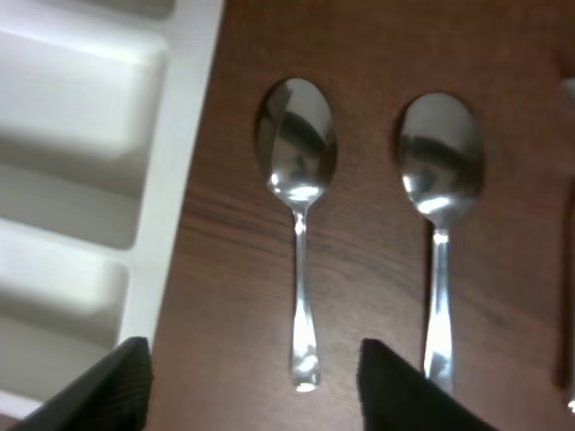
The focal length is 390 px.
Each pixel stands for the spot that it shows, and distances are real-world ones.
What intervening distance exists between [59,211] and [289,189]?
0.123 metres

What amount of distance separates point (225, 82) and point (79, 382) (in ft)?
0.554

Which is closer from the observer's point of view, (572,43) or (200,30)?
(200,30)

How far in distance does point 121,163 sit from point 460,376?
242 millimetres

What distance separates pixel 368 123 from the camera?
0.209 meters

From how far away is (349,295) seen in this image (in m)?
0.236

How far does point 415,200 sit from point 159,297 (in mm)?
140

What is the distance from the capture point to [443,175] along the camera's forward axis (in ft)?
0.694

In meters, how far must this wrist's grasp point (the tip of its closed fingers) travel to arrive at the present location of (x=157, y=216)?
0.097

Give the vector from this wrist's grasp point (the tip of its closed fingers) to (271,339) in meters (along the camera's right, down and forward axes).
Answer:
(-0.001, 0.043, 0.150)

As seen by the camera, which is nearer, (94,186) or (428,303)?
(94,186)

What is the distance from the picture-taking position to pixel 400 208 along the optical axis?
222mm

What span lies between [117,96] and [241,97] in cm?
6.8

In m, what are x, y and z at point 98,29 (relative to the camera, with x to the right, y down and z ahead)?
(-0.083, -0.082, 0.162)

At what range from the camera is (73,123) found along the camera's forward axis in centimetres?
20.6

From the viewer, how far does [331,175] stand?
214 millimetres

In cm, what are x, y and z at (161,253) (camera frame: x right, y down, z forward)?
(-5.9, 1.7, 17.6)

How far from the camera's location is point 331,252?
9.00 inches

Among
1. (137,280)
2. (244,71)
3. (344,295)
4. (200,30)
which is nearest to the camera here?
(200,30)

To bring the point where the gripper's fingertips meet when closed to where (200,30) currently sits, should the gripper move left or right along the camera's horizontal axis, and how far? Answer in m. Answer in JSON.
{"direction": "left", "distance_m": 0.025}

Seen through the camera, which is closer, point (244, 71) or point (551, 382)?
point (244, 71)

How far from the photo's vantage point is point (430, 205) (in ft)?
0.697

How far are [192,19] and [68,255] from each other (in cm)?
16.2

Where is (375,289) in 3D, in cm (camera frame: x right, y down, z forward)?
(5.1, 4.3, 23.5)

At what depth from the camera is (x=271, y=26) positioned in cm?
19.5

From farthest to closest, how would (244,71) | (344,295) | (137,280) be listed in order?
(344,295), (244,71), (137,280)

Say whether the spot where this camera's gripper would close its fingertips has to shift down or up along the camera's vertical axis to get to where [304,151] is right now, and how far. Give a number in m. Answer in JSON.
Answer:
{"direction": "up", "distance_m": 0.069}
